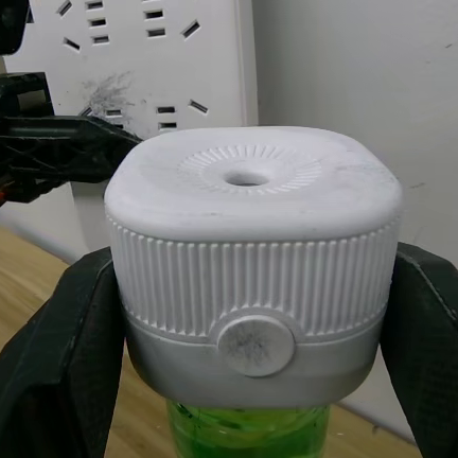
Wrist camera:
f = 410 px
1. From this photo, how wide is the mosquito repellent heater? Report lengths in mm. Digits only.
50
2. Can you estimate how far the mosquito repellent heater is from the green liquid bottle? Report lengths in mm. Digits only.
41
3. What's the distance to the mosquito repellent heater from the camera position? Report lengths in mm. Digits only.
66
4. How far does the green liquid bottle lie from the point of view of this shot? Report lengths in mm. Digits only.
85
